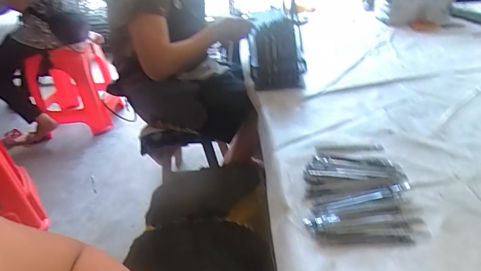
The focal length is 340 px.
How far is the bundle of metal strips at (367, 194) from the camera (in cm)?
58.5
